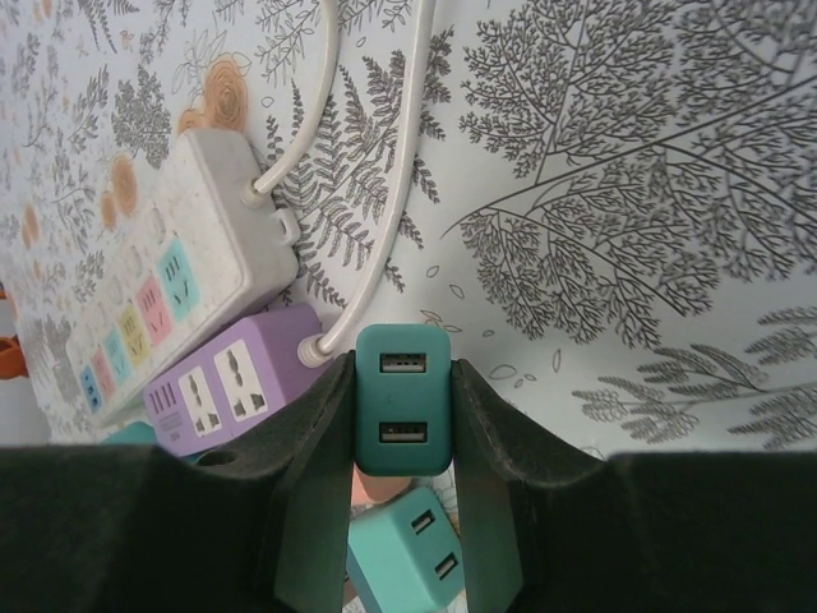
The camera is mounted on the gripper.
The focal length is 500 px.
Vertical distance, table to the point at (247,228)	2.2 centimeters
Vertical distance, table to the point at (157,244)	3.1 centimeters
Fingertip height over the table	3.6 centimeters
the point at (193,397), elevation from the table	3.1 centimeters
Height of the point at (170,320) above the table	3.1 centimeters
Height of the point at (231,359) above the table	3.1 centimeters
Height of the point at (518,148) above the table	0.0 centimeters
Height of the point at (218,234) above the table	3.1 centimeters
